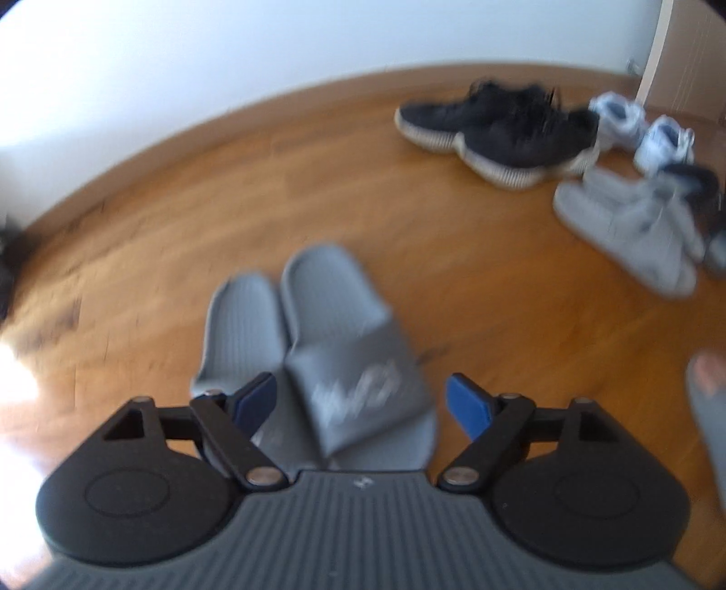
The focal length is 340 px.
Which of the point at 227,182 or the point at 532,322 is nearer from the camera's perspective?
the point at 532,322

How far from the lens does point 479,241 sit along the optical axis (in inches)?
16.14

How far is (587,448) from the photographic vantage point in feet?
0.202

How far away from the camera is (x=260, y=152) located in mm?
572

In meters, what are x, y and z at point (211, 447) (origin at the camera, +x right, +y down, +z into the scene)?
(-0.040, 0.037, 0.073)

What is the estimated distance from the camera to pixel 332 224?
451 millimetres

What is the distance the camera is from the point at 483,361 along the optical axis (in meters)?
0.322

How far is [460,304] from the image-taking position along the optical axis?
0.364m

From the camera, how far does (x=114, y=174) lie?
49.2 centimetres

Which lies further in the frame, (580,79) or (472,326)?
(580,79)

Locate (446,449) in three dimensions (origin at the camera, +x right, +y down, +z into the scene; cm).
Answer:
(7.2, 13.3, 27.5)

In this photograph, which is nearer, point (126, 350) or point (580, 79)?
point (126, 350)

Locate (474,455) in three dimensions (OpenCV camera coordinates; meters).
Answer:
(0.025, 0.035, 0.068)

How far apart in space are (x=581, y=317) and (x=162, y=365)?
1.679ft

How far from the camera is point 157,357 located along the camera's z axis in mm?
359

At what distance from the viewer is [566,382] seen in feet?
0.978

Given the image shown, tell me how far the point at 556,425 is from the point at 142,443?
113 mm

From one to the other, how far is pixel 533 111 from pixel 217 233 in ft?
1.752

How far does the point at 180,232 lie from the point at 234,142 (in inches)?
9.22

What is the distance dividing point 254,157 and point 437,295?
44.1 centimetres

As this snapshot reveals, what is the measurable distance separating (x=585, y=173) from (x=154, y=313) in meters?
0.687
